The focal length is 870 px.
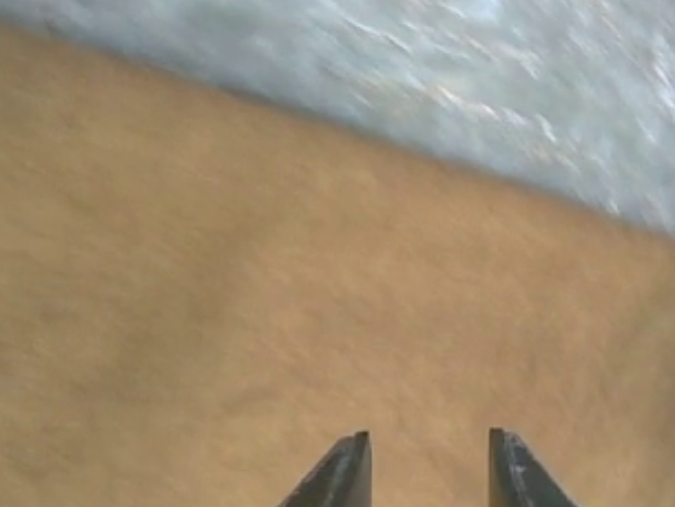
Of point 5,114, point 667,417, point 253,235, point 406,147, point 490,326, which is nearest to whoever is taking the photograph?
point 5,114

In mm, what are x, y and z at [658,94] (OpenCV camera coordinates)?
(143, -71, 382)

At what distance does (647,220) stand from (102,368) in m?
0.260

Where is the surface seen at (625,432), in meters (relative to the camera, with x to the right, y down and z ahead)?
(0.145, 0.090, 0.420)

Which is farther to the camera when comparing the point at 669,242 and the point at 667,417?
the point at 667,417

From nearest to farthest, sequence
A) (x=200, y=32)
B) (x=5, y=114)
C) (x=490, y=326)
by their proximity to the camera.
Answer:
(x=5, y=114) → (x=200, y=32) → (x=490, y=326)

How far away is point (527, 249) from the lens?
34.7cm

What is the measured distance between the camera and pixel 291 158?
0.274m

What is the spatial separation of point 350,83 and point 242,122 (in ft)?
0.135

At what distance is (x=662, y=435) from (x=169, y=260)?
30.5 cm

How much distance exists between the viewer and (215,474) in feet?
0.911

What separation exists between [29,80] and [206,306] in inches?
3.10

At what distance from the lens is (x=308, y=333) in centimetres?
29.0

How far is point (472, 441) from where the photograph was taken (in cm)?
35.0

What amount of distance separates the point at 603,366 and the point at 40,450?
257 millimetres

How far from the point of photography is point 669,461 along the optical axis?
453 mm

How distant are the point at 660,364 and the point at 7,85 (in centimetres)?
33.2

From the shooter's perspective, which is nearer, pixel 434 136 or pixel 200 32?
pixel 200 32

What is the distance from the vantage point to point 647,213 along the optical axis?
39.5 centimetres

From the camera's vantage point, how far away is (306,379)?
11.52 inches

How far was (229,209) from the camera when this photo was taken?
0.264 m

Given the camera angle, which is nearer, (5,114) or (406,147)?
(5,114)

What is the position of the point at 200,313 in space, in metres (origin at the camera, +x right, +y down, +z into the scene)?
(-0.040, 0.018, 0.264)
